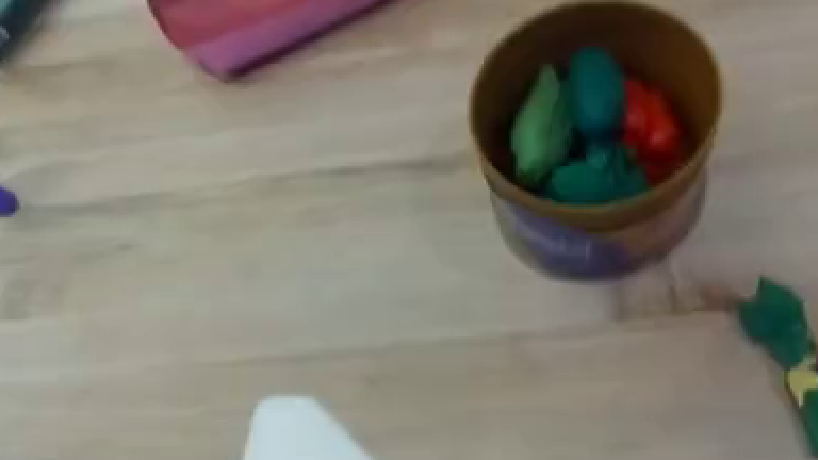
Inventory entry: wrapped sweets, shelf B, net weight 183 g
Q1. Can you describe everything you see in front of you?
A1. I see a light wood-grain surface with a round, brown-rimmed tub at the upper right, holding green, teal and red items. A pink and red object lies at the top, a green item with a yellow band is at the right edge, and a small purple tip and a dark object show at the left. A white, pointed shape pokes in from the bottom edge, and the picture is rather blurry.

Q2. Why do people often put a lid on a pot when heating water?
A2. A lid keeps the heat in, so the water boils sooner.

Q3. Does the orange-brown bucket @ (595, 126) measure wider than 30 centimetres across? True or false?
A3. False.

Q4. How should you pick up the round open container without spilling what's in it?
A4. Grip its sides and keep it upright.

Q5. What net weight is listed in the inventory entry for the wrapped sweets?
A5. 183 g

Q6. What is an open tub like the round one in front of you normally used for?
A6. Holding or storing small items.

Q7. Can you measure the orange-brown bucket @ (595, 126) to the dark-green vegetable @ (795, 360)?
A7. 18.6 centimetres.

